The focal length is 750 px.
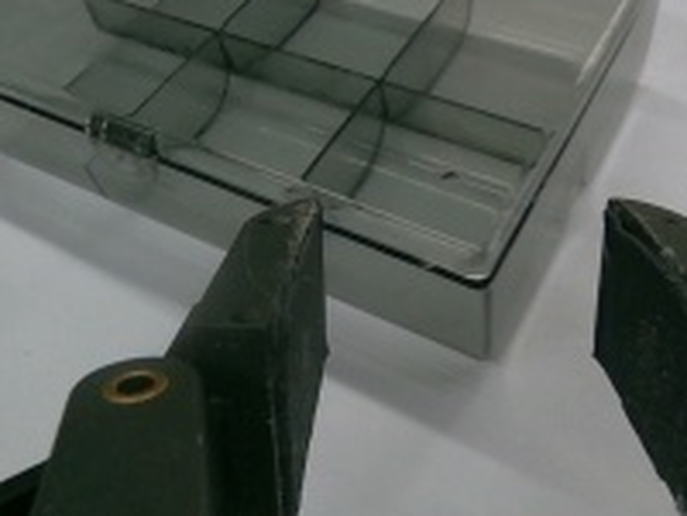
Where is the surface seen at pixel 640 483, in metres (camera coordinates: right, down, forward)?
(0.065, 0.050, 0.159)

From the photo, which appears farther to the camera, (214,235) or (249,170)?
(214,235)

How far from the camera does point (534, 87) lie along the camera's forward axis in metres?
0.231

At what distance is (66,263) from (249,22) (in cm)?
9.4

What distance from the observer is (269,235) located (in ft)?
0.316

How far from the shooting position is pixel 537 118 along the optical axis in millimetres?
222

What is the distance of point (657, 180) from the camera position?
8.17 inches

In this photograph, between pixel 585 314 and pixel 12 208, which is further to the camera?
pixel 12 208

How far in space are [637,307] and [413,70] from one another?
151 mm

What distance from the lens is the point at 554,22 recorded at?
0.769 ft

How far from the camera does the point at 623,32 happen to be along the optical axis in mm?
179

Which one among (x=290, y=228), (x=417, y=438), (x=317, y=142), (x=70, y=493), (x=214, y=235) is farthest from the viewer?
(x=317, y=142)

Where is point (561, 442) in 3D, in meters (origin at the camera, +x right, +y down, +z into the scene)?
(0.050, 0.042, 0.168)

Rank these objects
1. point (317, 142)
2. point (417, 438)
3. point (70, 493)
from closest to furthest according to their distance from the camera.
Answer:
point (70, 493), point (417, 438), point (317, 142)

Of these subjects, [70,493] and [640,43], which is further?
[640,43]

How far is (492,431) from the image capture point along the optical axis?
17.2 centimetres

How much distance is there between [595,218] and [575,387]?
0.053 meters

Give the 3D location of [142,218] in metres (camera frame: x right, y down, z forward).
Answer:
(-0.058, -0.012, 0.226)

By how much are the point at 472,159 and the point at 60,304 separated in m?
0.123

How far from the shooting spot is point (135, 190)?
0.659 feet

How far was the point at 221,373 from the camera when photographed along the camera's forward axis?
77mm

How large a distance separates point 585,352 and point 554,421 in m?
0.020

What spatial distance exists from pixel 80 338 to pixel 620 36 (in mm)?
161
